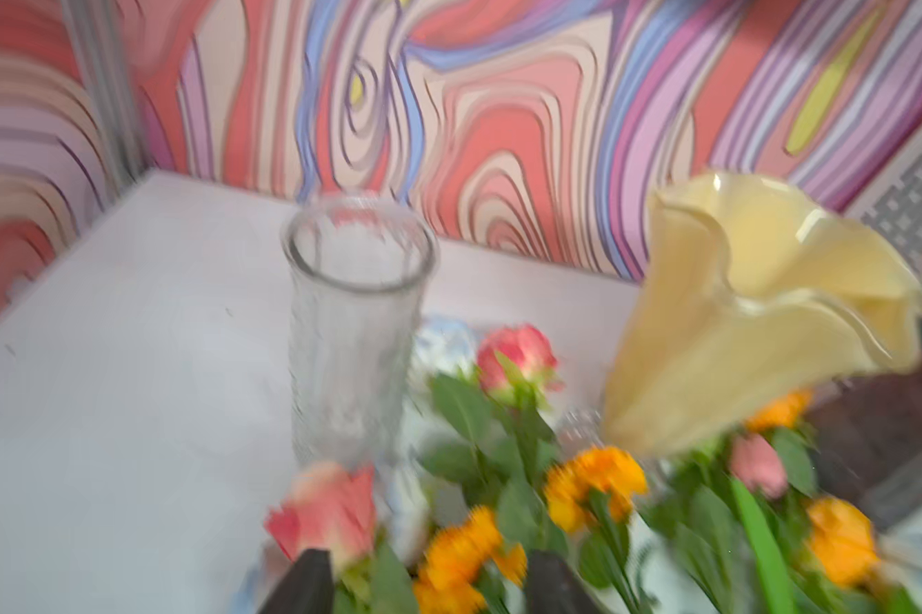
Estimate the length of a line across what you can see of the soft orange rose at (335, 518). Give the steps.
Real span ≈ 5.5 cm
Edge pixels: (277, 509), (375, 524)
Span in the image = sqrt((375 - 277)^2 + (524 - 509)^2) = 99 px
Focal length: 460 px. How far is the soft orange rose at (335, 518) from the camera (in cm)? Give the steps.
Distance = focal length * real span / span in the image = 460 * 5.5 / 99 = 25.6 cm
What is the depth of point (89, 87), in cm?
49.3
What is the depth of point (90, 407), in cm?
35.3
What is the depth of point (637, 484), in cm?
32.7
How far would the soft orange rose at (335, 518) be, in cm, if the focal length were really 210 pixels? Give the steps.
Distance = focal length * real span / span in the image = 210 * 5.5 / 99 = 11.7 cm
